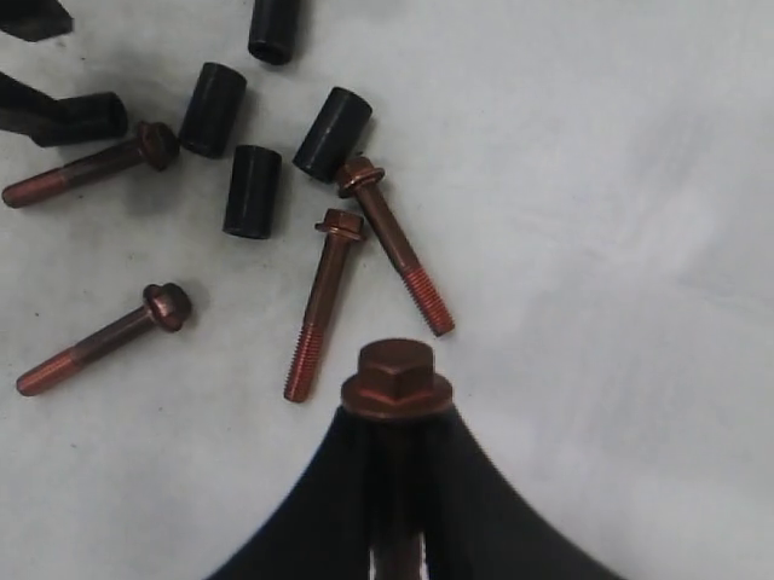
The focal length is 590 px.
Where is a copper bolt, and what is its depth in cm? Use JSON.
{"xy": [342, 226], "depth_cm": 21.9}
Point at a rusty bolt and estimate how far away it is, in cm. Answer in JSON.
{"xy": [396, 386], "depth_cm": 9.4}
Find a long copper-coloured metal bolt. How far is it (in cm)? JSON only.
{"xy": [165, 308], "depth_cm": 21.8}
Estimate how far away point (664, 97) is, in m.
0.22
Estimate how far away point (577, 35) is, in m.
0.23
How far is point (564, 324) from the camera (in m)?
0.22
